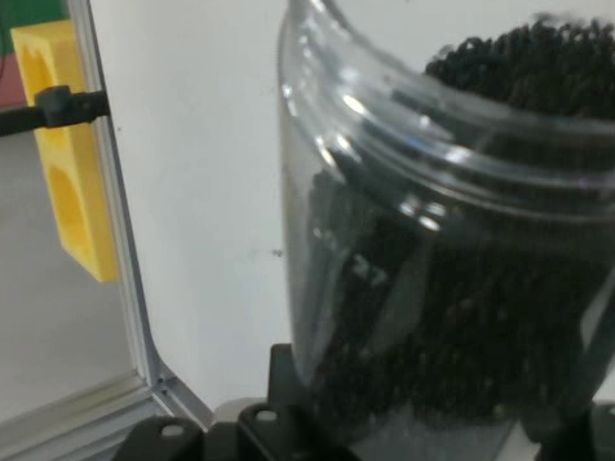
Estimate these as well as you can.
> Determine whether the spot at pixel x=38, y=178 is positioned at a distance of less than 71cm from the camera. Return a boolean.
False
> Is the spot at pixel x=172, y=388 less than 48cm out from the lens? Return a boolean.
False
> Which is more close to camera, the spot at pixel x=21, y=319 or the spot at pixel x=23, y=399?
spot at pixel x=23, y=399
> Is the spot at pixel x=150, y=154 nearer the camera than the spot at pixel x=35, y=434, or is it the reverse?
spot at pixel x=150, y=154
